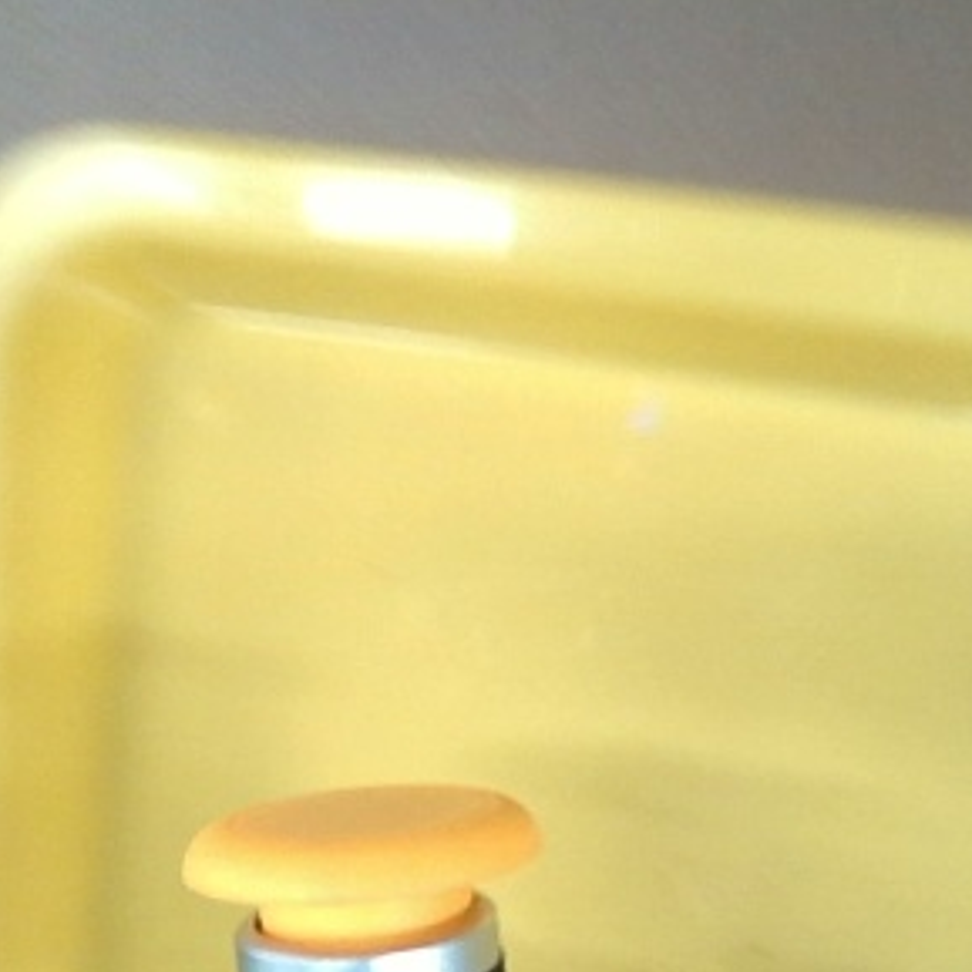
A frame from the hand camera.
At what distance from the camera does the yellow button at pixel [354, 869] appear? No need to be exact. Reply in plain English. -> About 141mm from the camera.
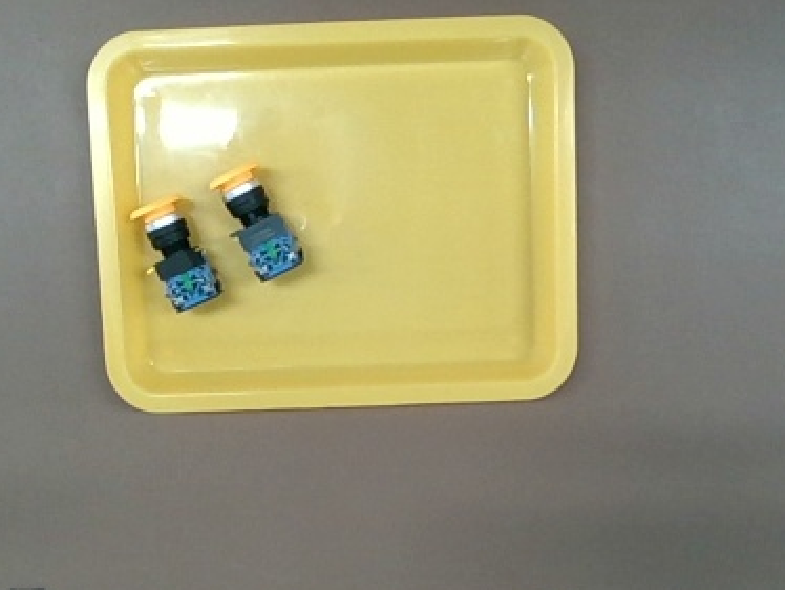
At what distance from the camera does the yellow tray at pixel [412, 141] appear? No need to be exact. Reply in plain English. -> About 586mm from the camera.
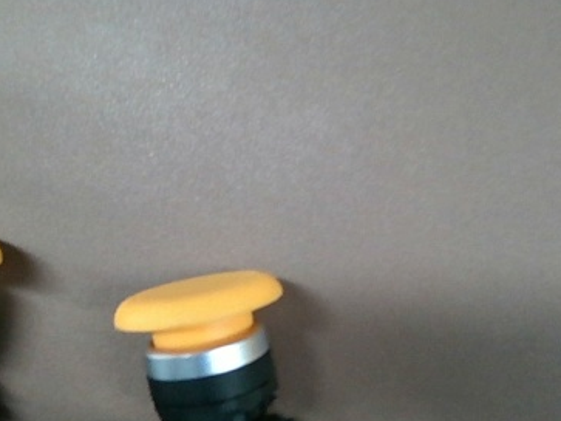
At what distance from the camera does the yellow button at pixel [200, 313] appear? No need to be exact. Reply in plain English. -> About 130mm from the camera.
